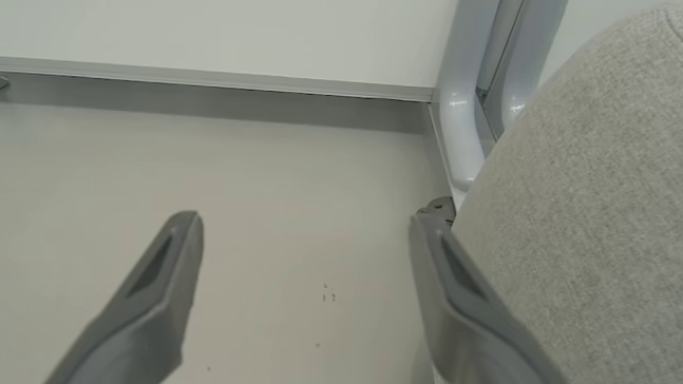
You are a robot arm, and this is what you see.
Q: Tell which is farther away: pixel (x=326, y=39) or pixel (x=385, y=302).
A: Of pixel (x=326, y=39) and pixel (x=385, y=302), the camera is farther from pixel (x=326, y=39).
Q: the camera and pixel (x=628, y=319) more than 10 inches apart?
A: no
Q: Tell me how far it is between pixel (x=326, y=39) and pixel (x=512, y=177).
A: As the crow flies, pixel (x=326, y=39) to pixel (x=512, y=177) is 14.6 inches.
